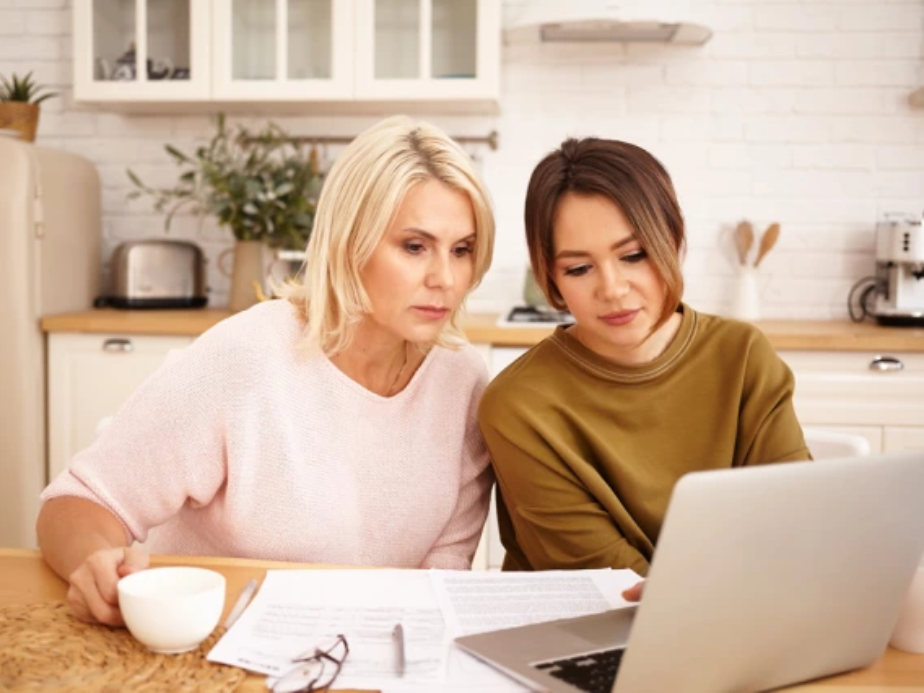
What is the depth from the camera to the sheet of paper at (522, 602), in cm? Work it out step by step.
Edge pixels: (433, 583), (639, 578)
True span across the view ≈ 21.9 cm
Apparent span = √((639 - 433)² + (583 - 578)²) = 206 px
Focal length ≈ 990 px
Depth = focal length · true span / apparent span = 990 · 21.9 / 206 = 105.2 cm
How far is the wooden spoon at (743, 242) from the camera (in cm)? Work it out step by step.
Edge pixels: (744, 220), (744, 265)
True span across the view ≈ 14.7 cm
Apparent span = 265 - 220 = 45 px
Depth = focal length · true span / apparent span = 990 · 14.7 / 45 = 323.4 cm
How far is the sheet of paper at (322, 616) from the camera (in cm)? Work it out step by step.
Edge pixels: (210, 650), (447, 650)
True span across the view ≈ 23.0 cm
Apparent span = 447 - 210 = 237 px
Depth = focal length · true span / apparent span = 990 · 23.0 / 237 = 96.1 cm
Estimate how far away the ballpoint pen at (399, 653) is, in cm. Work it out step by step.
Edge pixels: (397, 623), (401, 677)
True span across the view ≈ 4.8 cm
Apparent span = √((401 - 397)² + (677 - 623)²) = 54 px
Depth = focal length · true span / apparent span = 990 · 4.8 / 54 = 88.0 cm
